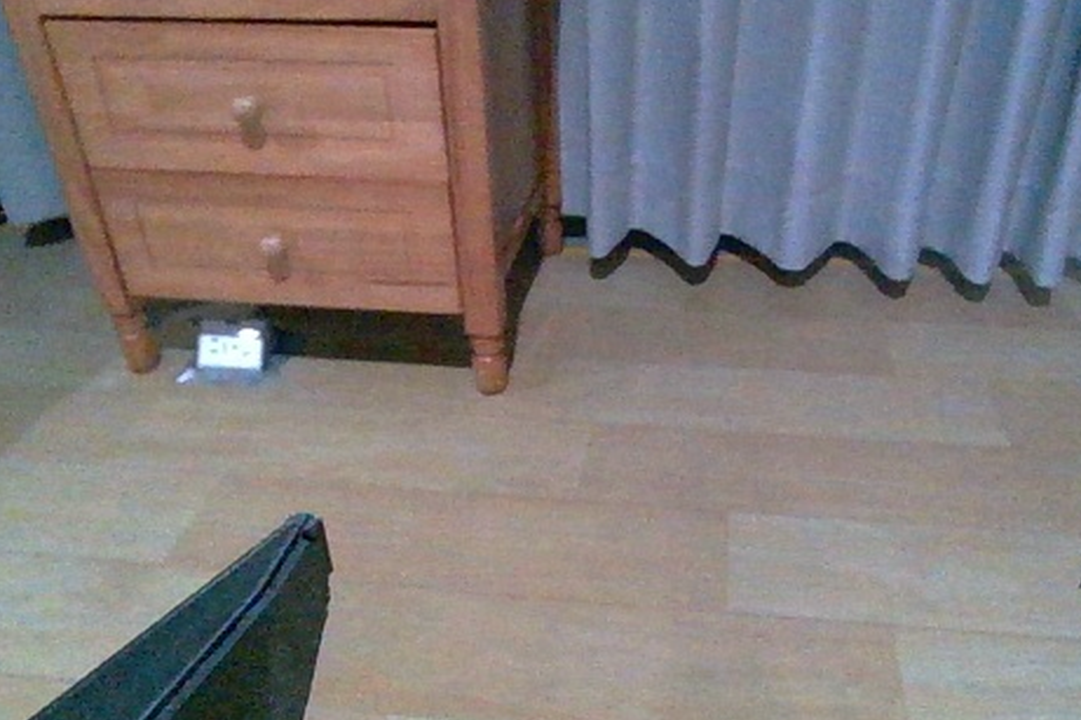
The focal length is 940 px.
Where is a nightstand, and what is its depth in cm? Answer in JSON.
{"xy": [289, 78], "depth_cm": 85.0}
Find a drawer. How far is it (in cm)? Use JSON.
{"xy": [238, 97], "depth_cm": 86.5}
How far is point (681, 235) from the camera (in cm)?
118.7
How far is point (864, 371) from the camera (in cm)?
110.4
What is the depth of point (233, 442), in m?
0.997
